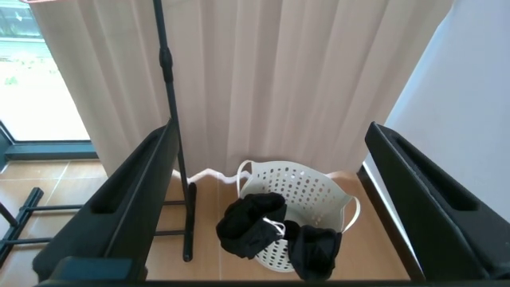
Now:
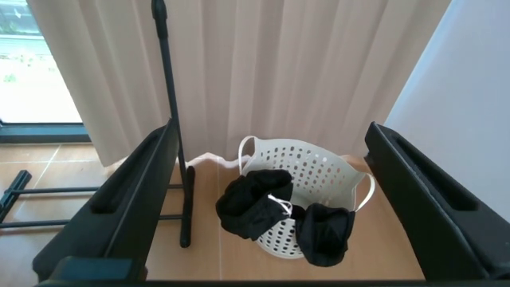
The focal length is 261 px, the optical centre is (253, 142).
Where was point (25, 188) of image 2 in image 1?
[38, 205]
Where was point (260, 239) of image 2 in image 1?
[257, 255]
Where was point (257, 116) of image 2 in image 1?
[254, 136]
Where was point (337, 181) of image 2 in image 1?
[328, 200]
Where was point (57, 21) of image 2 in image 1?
[63, 61]
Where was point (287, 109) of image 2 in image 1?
[282, 130]
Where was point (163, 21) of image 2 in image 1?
[164, 74]
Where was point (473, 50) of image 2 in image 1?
[456, 87]
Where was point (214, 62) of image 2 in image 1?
[213, 90]
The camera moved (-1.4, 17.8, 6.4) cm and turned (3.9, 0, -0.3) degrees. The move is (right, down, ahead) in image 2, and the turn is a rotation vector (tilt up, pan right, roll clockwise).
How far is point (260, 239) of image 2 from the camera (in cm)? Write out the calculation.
Same point in image 1: (257, 255)
Lens distortion: small
Without the rotation = (257, 255) rotated by (-3.9, 0, 0.3) degrees = (256, 277)
Parallax in y = 277 - 239 = 38 px
Pixels from centre = 277 - 142 = 135 px
Depth = (focal length * move down - pixels from centre * move ahead) / parallax = (261 * 17.8 - 135 * 6.4) / 38 = (4645.8 - 864) / 38 = 3781.8 / 38 = 99.5 cm
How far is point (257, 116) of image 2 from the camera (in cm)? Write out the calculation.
Same point in image 1: (254, 136)
Lens distortion: small
Without the rotation = (254, 136) rotated by (-3.9, 0, 0.3) degrees = (254, 154)
Parallax in y = 154 - 116 = 38 px
Pixels from centre = 154 - 142 = 12 px
Depth = (focal length * move down - pixels from centre * move ahead) / parallax = (261 * 17.8 - 12 * 6.4) / 38 = (4645.8 - 76.8) / 38 = 4569 / 38 = 120.2 cm
